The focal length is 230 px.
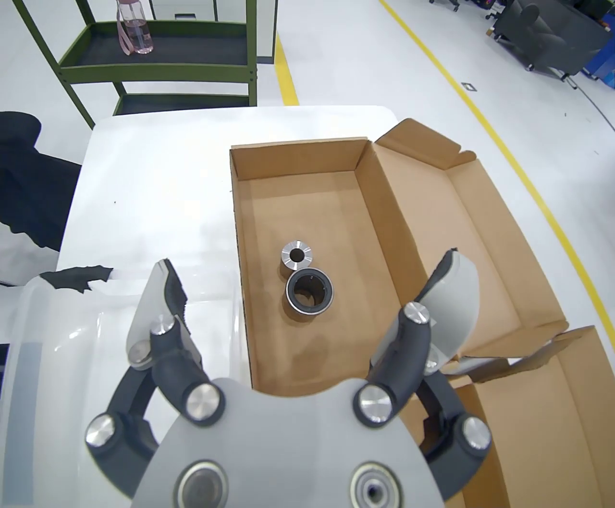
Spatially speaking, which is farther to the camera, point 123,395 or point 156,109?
point 156,109

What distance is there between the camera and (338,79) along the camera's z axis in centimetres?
155.3

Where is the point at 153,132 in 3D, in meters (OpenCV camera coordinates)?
(-0.268, -0.198, 0.403)

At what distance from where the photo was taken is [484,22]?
99.91 inches

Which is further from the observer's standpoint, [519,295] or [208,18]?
[208,18]

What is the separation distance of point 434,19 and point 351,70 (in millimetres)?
1729

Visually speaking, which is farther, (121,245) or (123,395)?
(121,245)

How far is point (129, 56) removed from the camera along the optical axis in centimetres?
76.7

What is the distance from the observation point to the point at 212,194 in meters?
0.36

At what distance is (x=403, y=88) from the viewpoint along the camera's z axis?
1.60 m

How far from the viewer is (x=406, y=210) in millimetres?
302

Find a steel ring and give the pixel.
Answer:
(308, 295)

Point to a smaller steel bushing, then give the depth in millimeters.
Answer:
(296, 256), 286 millimeters

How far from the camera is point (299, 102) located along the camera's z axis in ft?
4.62

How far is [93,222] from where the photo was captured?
0.32m

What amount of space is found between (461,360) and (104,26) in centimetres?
142.4

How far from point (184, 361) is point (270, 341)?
0.22m

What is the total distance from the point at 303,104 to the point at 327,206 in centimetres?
130.7

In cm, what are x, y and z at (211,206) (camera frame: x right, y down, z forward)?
(-14.0, -5.6, 35.4)
